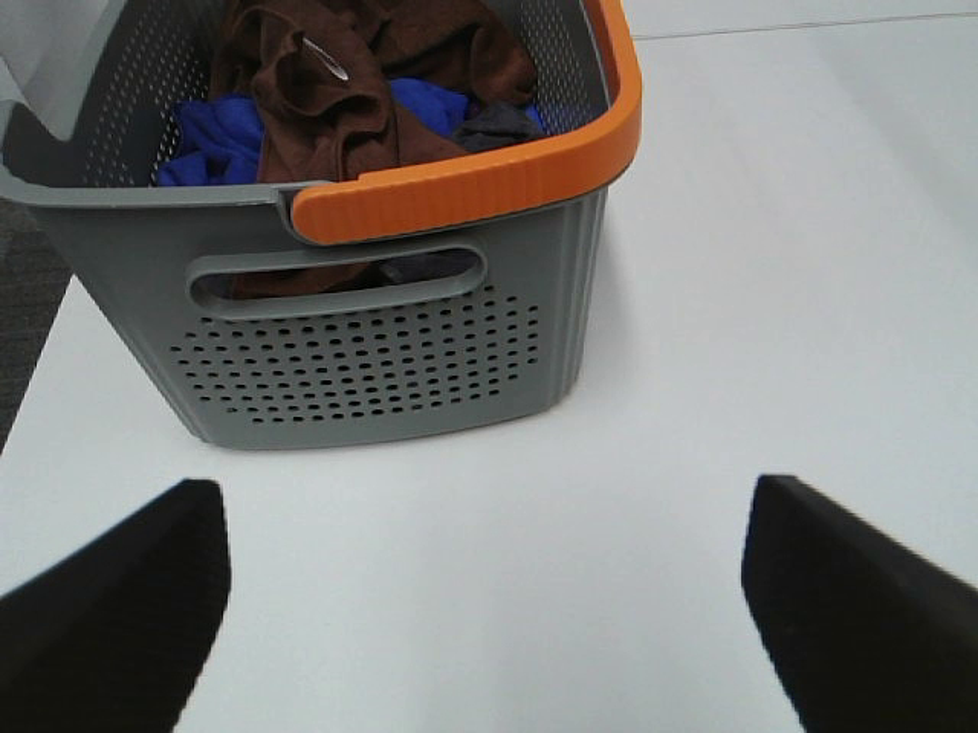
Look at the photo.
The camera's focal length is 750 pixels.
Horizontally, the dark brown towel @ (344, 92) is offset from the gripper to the left.
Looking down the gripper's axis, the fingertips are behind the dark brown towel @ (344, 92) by 364 millimeters.
